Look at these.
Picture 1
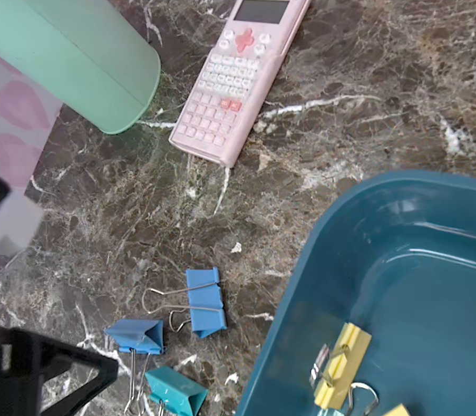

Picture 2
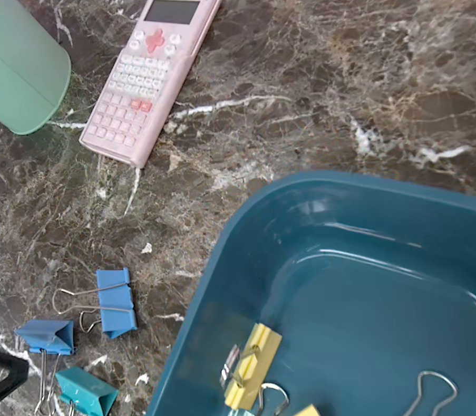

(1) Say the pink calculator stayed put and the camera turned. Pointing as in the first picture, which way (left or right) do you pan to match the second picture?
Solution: Right.
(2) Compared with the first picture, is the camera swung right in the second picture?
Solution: Yes.
